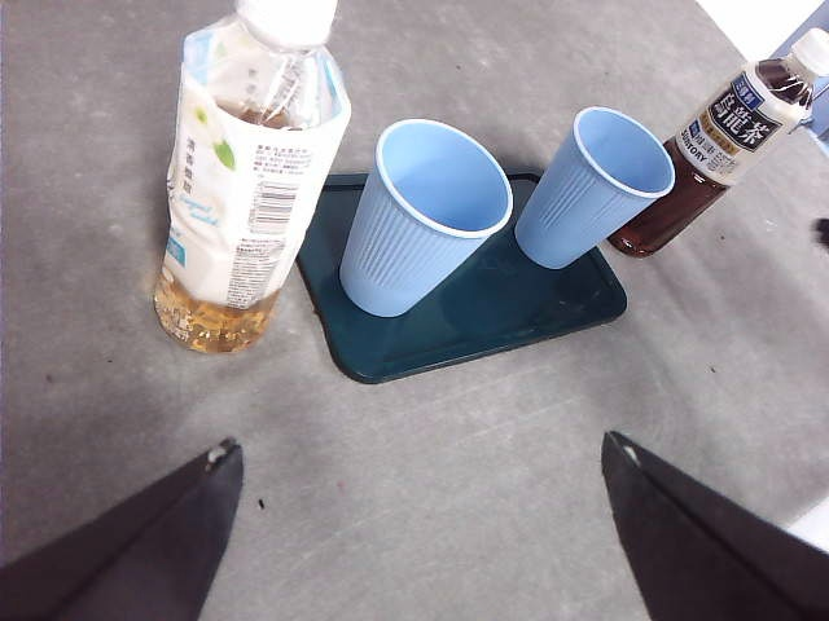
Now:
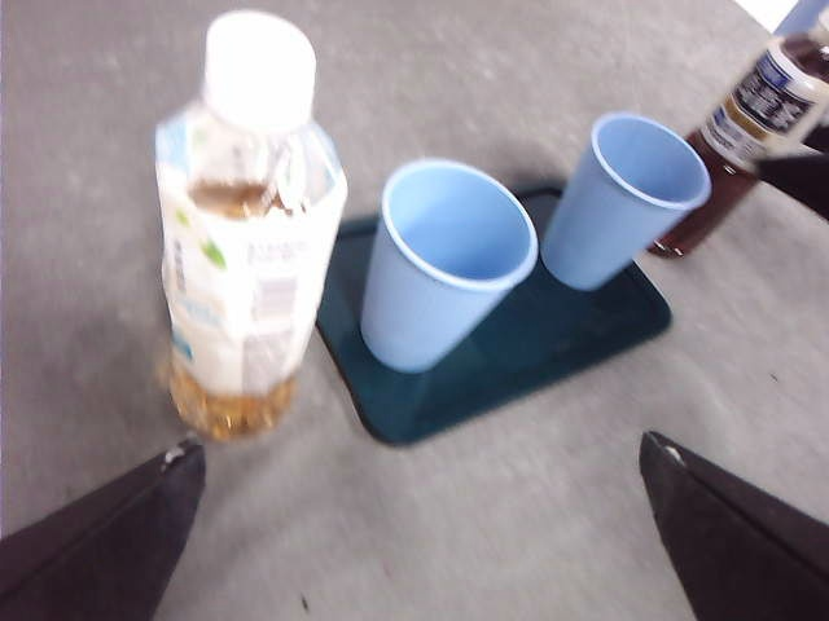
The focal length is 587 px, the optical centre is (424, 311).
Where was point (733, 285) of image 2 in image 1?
[686, 284]
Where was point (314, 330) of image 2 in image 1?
[296, 263]
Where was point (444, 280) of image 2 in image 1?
[428, 224]
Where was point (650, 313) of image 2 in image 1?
[608, 297]
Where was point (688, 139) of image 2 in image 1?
[663, 143]
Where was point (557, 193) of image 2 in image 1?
[536, 179]
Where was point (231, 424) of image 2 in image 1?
[209, 338]
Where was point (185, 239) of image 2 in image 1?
[200, 137]
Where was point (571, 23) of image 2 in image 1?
[568, 28]
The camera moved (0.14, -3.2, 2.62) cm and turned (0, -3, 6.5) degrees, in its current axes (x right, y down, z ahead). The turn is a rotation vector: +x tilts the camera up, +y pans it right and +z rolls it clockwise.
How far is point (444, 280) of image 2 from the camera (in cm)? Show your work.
Match in image 1: (428, 224)
Lens distortion: small
Corrected for the turn = (428, 224) rotated by (0, 3, -6.5) degrees = (449, 222)
Disparity in y = 222 − 280 = -58 px
Pixels from centre = 222 − 311 = -89 px
Depth = (focal length × move down − pixels from centre × move ahead) ÷ disparity = (587 × (-3.2) − (-89) × 2.62) ÷ (-58) = (-1878.4 − (-233.18)) ÷ (-58) = -1645.22 ÷ (-58) = 28.4 cm
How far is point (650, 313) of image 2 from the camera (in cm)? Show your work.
Match in image 1: (608, 297)
Lens distortion: small
Corrected for the turn = (608, 297) rotated by (0, 3, -6.5) degrees = (639, 274)
Disparity in y = 274 − 313 = -39 px
Pixels from centre = 274 − 311 = -37 px
Depth = (focal length × move down − pixels from centre × move ahead) ÷ disparity = (587 × (-3.2) − (-37) × 2.62) ÷ (-39) = (-1878.4 − (-96.94)) ÷ (-39) = -1781.46 ÷ (-39) = 45.7 cm
